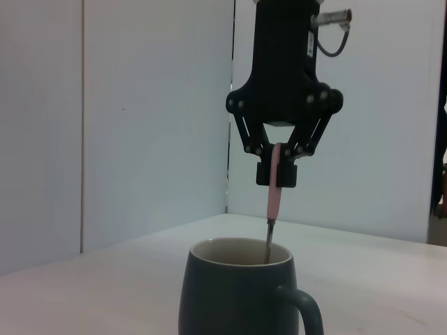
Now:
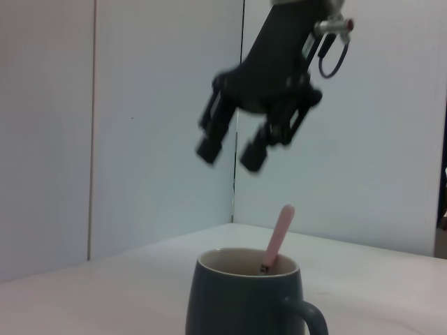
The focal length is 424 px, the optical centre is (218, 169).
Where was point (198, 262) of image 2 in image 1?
[191, 253]
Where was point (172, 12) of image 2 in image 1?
[162, 0]
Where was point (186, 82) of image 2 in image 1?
[177, 71]
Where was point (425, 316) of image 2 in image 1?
[419, 303]
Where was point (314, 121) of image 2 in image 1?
hidden
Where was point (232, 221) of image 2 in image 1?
[226, 212]
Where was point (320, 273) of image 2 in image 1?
[315, 262]
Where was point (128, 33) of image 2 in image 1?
[116, 21]
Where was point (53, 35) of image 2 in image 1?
[39, 25]
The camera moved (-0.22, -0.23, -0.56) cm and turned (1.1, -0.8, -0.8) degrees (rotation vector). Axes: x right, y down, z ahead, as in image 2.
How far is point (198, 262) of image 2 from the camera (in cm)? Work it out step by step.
In image 1: (191, 253)
Lens distortion: small
Without the rotation = (191, 253) rotated by (-1.1, 0.8, 0.8) degrees = (196, 261)
Parallax in x = 196 - 198 = -2 px, too small to triangulate
Depth ~ 31.9 cm
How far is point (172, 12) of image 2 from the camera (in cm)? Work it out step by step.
In image 1: (162, 0)
Lens distortion: small
Without the rotation = (162, 0) rotated by (-1.1, 0.8, 0.8) degrees = (171, 9)
Parallax in y = 9 - 12 = -3 px, too small to triangulate
Depth ~ 74.2 cm
